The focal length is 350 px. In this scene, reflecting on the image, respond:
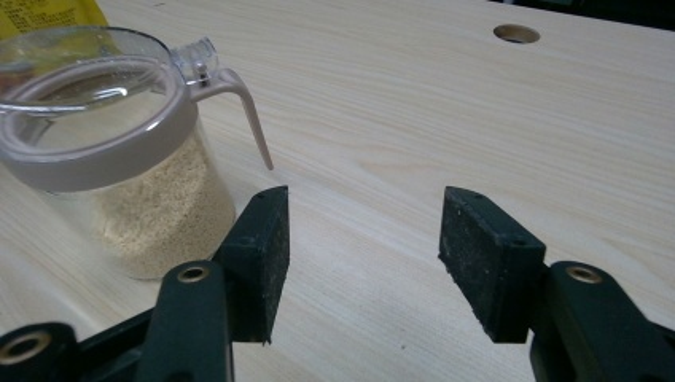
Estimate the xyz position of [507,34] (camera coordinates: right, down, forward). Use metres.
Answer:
(0.204, -0.188, 0.408)

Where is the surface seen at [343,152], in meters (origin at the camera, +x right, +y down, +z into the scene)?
(0.005, -0.030, 0.263)

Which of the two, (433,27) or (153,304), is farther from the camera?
(433,27)

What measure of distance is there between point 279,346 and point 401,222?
10.3 centimetres

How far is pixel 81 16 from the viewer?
0.886 feet

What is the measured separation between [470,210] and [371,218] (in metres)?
0.136

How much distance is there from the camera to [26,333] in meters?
0.056

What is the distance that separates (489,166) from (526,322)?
0.196 meters

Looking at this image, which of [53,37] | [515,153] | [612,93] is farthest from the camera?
[612,93]

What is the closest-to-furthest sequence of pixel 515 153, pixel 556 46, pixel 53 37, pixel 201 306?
pixel 201 306, pixel 53 37, pixel 515 153, pixel 556 46

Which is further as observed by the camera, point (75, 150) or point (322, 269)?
point (322, 269)

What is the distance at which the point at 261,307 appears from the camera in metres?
0.074

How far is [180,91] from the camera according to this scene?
0.492 ft

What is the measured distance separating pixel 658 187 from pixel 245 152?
0.293 metres

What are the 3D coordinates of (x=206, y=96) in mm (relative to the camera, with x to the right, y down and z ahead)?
(-60, -45, 161)

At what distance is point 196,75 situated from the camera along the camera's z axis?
0.507 feet

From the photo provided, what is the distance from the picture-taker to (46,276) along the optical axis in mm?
198

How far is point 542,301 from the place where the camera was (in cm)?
7.2

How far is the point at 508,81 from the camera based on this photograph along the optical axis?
1.069 feet

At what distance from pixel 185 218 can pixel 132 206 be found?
2.7cm

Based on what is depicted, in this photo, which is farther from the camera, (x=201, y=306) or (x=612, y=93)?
(x=612, y=93)

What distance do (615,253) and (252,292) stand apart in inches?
8.80

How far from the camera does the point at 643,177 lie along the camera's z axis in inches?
9.53
